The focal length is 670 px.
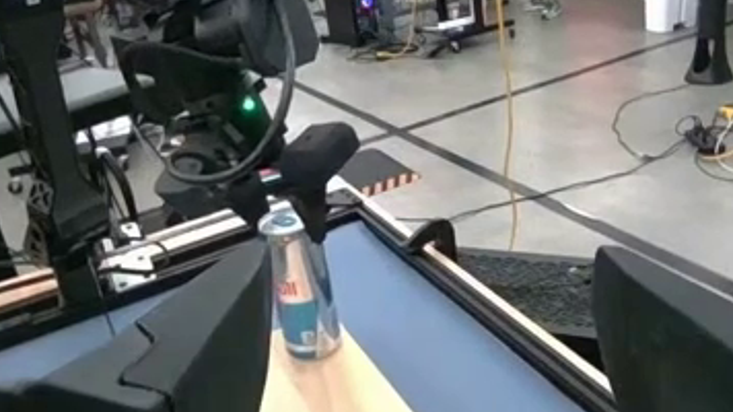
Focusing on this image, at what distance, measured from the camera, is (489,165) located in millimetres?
3186

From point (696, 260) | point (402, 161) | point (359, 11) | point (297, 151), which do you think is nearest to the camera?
point (297, 151)

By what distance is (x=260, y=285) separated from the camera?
9.1 centimetres

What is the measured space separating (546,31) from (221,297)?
5.59m

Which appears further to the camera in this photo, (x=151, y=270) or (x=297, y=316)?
(x=151, y=270)

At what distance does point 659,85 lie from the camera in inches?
149.89

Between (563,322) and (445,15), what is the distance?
15.589 feet

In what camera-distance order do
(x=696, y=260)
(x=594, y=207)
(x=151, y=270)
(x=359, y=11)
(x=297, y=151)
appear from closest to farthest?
1. (x=297, y=151)
2. (x=151, y=270)
3. (x=696, y=260)
4. (x=594, y=207)
5. (x=359, y=11)

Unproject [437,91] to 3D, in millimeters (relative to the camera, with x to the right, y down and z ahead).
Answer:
(464, -744, 4299)

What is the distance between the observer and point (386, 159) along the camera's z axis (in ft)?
11.23

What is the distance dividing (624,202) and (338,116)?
6.412 feet

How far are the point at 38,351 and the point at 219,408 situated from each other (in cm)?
80.5

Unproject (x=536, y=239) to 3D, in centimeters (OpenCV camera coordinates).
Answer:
(64.2, 12.6, 251.8)

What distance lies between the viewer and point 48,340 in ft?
2.64

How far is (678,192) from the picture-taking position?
104.84 inches

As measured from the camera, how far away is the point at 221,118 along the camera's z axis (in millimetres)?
511

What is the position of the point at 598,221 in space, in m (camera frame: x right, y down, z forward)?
(0.893, 0.058, 2.558)

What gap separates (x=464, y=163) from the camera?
3.22 meters

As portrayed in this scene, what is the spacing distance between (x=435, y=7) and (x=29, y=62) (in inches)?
208.23

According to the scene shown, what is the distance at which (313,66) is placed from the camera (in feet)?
17.24

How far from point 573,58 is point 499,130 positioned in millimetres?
1388

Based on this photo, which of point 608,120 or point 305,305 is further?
point 608,120

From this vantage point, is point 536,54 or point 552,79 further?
point 536,54
